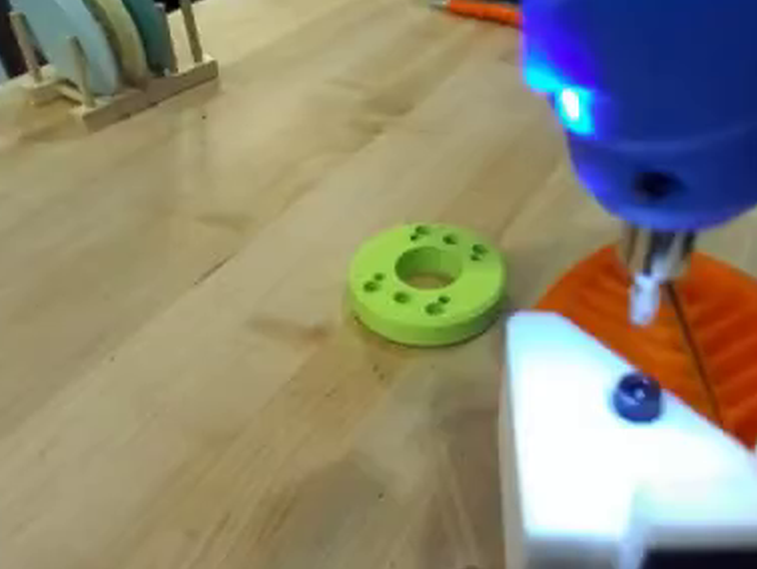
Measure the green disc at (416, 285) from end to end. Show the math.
Actual size ≈ 8.5 cm
Edge pixels: (349, 285), (503, 285)
Apparent size = 503 − 349 = 154 px
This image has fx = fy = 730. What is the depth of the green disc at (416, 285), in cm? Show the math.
Depth = focal length × actual size ÷ apparent size = 730 × 8.5 ÷ 154 = 40.3 cm
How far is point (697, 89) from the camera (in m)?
0.08
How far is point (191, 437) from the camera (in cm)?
33.9
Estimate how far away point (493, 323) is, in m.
0.41
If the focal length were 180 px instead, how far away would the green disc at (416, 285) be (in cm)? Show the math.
Depth = focal length × actual size ÷ apparent size = 180 × 8.5 ÷ 154 = 9.9 cm
